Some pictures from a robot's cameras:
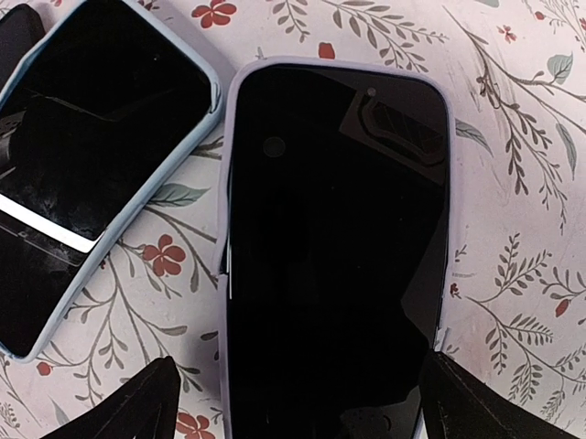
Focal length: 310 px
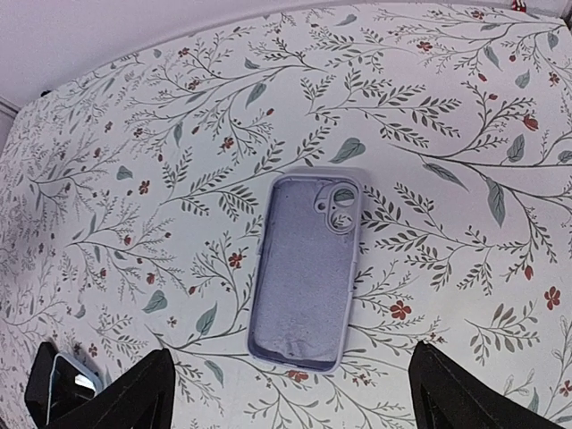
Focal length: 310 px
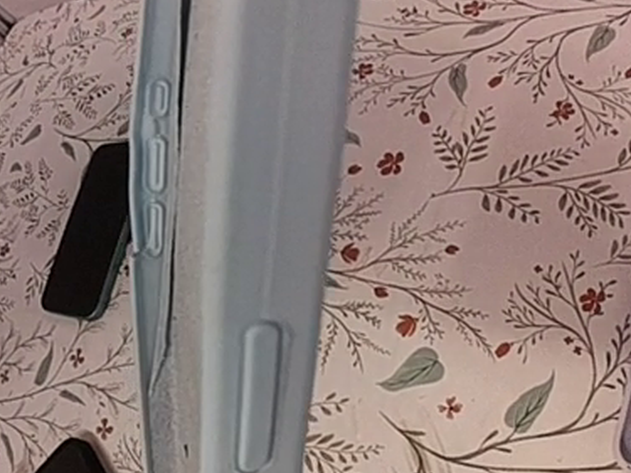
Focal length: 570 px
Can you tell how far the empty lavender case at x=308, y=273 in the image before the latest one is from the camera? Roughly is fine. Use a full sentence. The distance from the camera to the empty lavender case at x=308, y=273 in the image before the latest one is 228 mm.
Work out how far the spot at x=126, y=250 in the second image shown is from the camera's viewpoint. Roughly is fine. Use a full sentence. The scene depth at the spot at x=126, y=250 in the second image shown is 292 mm.
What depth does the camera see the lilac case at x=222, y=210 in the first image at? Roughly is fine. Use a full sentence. The z-distance from the camera to the lilac case at x=222, y=210 in the first image is 101 mm.
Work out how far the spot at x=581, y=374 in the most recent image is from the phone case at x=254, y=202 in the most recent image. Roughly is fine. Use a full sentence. A straight line from the spot at x=581, y=374 in the most recent image to the phone case at x=254, y=202 in the most recent image would be 245 mm long.
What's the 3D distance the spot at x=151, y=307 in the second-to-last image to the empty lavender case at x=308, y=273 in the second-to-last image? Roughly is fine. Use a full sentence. Measured point to point, the spot at x=151, y=307 in the second-to-last image and the empty lavender case at x=308, y=273 in the second-to-last image are 159 mm apart.
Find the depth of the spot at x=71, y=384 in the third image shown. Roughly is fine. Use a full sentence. The camera is separated from the spot at x=71, y=384 in the third image shown by 369 mm.
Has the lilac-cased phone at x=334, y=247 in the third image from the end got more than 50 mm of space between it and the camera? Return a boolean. true
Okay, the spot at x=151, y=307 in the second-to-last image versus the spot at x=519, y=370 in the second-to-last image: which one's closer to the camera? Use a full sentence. Between the spot at x=151, y=307 in the second-to-last image and the spot at x=519, y=370 in the second-to-last image, the one more in the foreground is the spot at x=519, y=370 in the second-to-last image.
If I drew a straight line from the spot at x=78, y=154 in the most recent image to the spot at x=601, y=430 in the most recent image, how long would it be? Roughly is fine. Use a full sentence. From the spot at x=78, y=154 in the most recent image to the spot at x=601, y=430 in the most recent image it is 454 mm.
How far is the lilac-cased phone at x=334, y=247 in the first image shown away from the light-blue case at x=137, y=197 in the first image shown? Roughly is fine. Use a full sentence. The estimated distance from the light-blue case at x=137, y=197 in the first image shown to the lilac-cased phone at x=334, y=247 in the first image shown is 65 mm.
